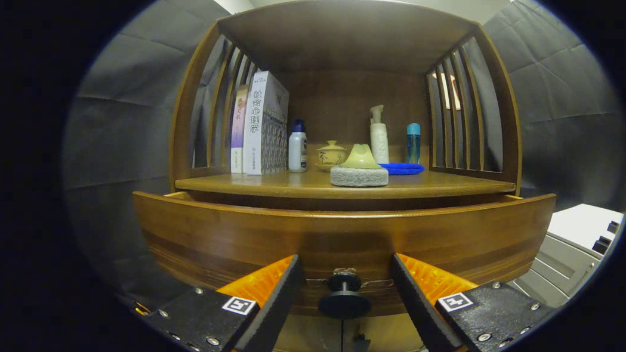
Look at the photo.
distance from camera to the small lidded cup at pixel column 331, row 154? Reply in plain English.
The camera sees the small lidded cup at pixel column 331, row 154 at a depth of 17.8 inches.

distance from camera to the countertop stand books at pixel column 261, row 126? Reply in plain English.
The camera sees the countertop stand books at pixel column 261, row 126 at a depth of 14.7 inches.

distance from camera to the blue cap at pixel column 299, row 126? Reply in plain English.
The camera sees the blue cap at pixel column 299, row 126 at a depth of 17.7 inches.

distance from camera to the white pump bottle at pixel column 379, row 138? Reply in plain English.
The camera sees the white pump bottle at pixel column 379, row 138 at a depth of 18.6 inches.

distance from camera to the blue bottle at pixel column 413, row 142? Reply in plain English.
The camera sees the blue bottle at pixel column 413, row 142 at a depth of 17.7 inches.

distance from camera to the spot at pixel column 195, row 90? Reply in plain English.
The camera sees the spot at pixel column 195, row 90 at a depth of 10.7 inches.

